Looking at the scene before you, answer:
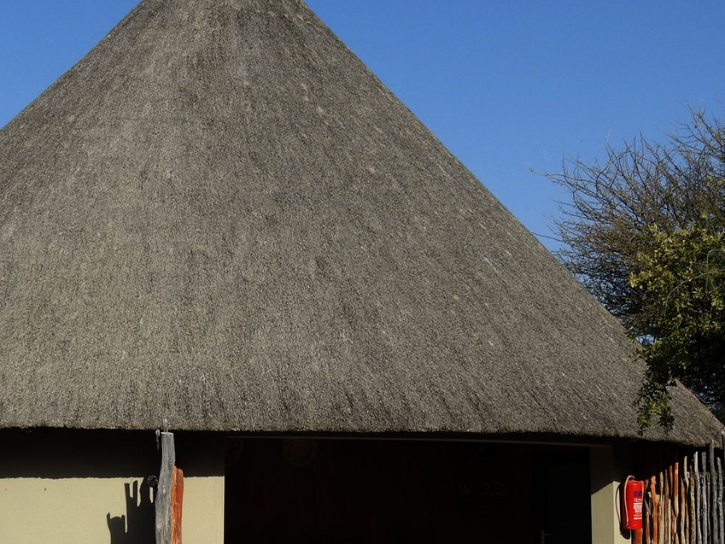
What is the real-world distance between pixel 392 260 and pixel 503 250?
1.86m

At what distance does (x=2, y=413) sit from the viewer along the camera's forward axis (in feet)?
29.1

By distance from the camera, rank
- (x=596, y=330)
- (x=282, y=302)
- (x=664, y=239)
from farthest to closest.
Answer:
(x=596, y=330) > (x=282, y=302) > (x=664, y=239)

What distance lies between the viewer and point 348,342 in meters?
9.88

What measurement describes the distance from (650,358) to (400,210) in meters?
4.17

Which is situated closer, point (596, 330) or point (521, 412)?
point (521, 412)

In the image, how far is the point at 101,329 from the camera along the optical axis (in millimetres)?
9486

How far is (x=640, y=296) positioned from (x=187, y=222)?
12.6m

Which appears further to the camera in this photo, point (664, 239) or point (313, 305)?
point (313, 305)

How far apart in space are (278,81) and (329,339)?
4070 millimetres

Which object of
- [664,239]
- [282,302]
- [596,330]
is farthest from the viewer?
[596,330]

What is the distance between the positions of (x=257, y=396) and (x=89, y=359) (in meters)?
1.37

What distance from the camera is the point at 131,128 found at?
1167 centimetres

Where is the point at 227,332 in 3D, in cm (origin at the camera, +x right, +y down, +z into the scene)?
(-111, 50, 962)

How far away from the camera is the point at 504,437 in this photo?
34.3 ft

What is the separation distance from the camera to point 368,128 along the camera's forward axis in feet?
43.0

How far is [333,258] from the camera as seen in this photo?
1076 centimetres

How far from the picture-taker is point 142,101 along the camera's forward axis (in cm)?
1206

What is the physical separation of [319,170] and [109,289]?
2877 millimetres

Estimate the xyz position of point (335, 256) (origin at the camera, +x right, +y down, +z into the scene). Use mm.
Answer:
(-251, -139, 10787)

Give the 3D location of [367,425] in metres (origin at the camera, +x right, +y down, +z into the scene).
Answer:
(0.04, 1.20, 9.19)

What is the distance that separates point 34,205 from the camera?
35.7 ft

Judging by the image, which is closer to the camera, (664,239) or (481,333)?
(664,239)
